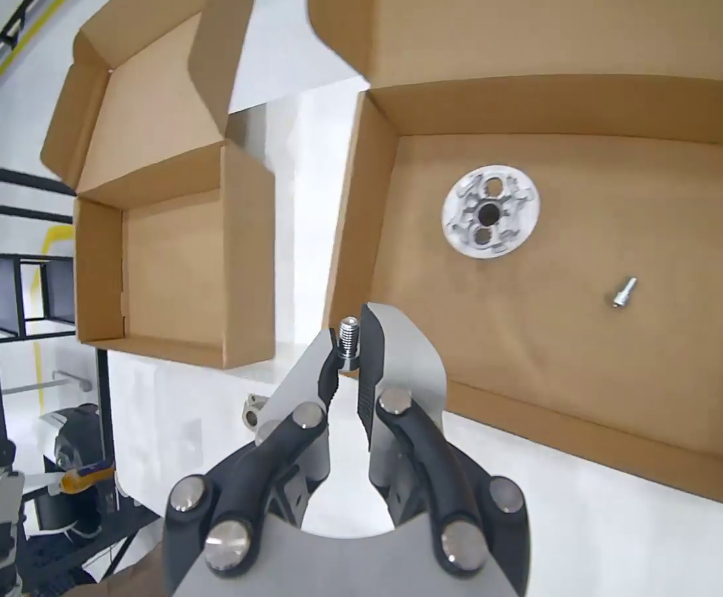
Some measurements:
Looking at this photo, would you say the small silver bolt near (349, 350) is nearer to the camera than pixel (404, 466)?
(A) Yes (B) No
(B)
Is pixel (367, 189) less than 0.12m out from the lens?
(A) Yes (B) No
(B)
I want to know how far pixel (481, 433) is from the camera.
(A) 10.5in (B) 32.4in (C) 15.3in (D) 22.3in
(A)
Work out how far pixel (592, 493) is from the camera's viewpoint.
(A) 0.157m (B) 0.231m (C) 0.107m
(B)
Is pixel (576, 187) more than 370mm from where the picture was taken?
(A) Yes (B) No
(B)
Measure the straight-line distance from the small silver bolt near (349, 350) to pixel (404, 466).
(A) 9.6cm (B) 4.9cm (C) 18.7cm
(B)
